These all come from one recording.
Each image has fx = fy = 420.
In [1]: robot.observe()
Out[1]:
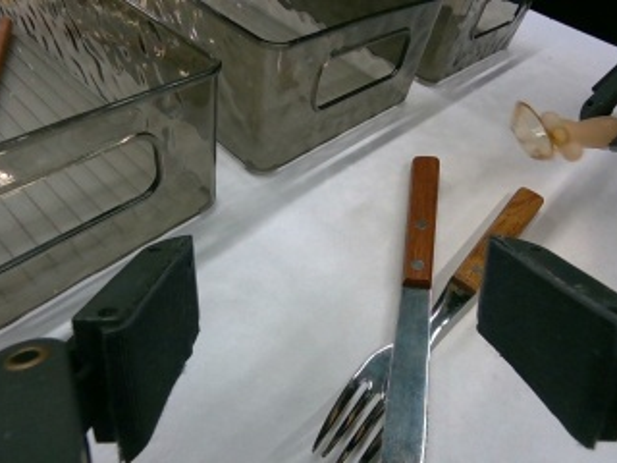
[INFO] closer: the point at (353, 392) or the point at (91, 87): the point at (353, 392)
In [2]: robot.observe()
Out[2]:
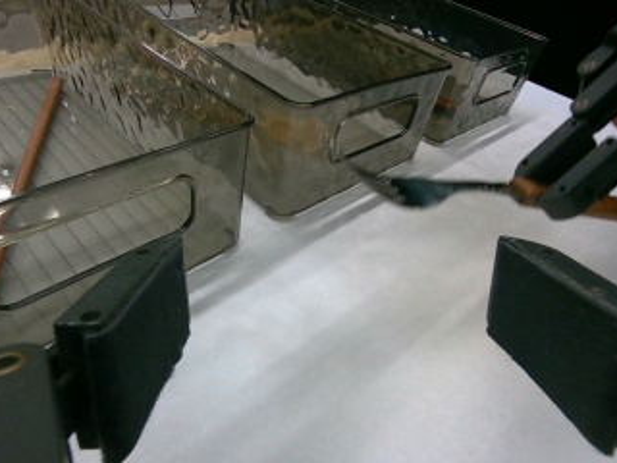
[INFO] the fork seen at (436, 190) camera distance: 0.17m
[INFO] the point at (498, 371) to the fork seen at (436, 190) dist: 0.10m
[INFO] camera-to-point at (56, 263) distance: 0.20m
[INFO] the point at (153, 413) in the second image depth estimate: 0.16m
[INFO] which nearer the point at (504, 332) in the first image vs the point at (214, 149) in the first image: the point at (504, 332) in the first image
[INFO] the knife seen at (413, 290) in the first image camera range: 0.19m
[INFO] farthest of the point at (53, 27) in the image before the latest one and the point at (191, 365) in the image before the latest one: the point at (53, 27) in the image before the latest one
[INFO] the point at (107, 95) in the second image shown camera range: 0.28m
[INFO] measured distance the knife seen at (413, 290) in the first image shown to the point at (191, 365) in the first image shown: 0.10m
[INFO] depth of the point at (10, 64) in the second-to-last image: 0.26m
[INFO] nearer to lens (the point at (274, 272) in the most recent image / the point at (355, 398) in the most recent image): the point at (355, 398) in the most recent image
